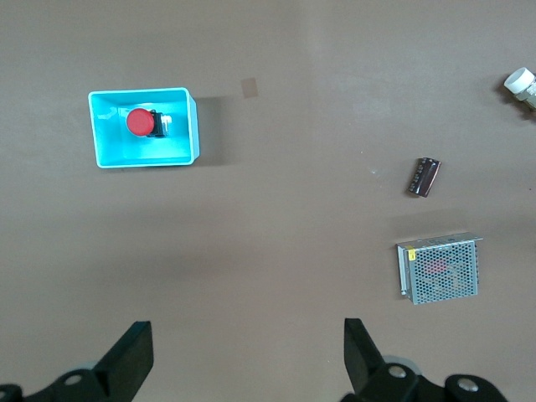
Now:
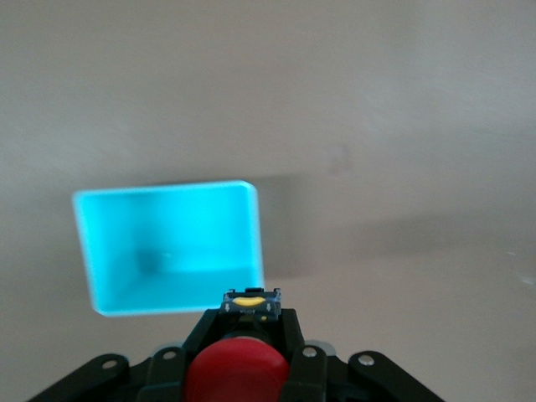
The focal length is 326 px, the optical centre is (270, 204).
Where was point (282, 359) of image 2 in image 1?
on the gripper
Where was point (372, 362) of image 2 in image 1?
on the gripper
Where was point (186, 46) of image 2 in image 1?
[158, 15]
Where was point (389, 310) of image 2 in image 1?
[285, 190]
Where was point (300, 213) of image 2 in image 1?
[227, 122]
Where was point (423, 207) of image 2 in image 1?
[304, 120]
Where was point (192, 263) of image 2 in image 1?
[159, 153]
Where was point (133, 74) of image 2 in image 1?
[126, 31]
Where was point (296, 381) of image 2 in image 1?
on the gripper
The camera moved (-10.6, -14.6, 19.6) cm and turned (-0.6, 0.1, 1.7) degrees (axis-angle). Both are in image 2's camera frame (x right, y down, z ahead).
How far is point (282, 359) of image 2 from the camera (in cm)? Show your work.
In image 1: it moves with the camera, so can't triangulate
Depth ≈ 11.0 cm
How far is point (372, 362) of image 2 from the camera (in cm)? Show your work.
In image 1: it moves with the camera, so can't triangulate
Depth ≈ 10.7 cm
